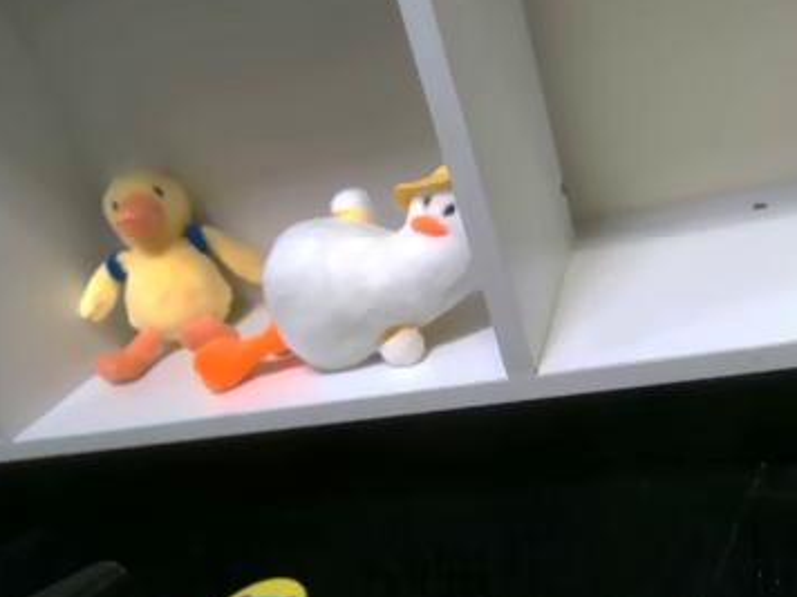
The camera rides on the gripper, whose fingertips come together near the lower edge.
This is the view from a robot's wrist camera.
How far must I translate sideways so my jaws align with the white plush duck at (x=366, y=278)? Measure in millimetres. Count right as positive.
-67

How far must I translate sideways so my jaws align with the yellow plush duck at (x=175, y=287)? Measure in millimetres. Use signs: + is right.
-189

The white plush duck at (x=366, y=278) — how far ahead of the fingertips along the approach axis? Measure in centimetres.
20.5

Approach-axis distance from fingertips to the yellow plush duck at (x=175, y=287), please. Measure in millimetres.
272

